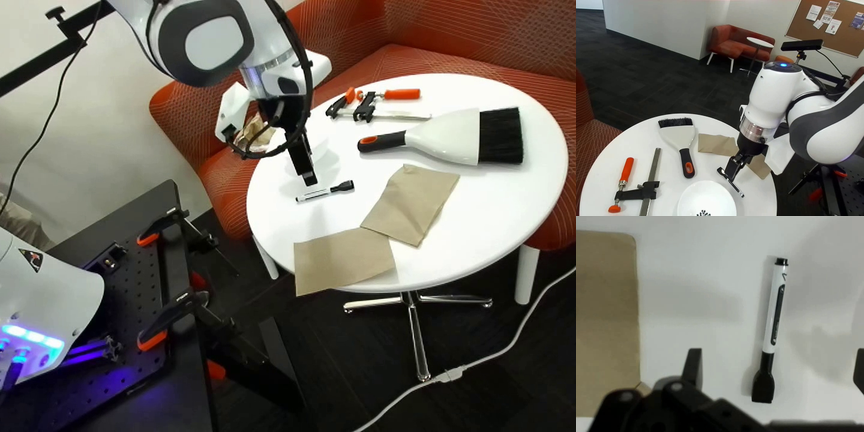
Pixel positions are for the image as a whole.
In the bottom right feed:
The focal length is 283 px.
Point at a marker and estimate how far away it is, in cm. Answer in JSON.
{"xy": [772, 330], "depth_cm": 22.4}
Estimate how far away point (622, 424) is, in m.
0.09
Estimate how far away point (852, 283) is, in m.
0.22
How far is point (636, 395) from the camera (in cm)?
10.8
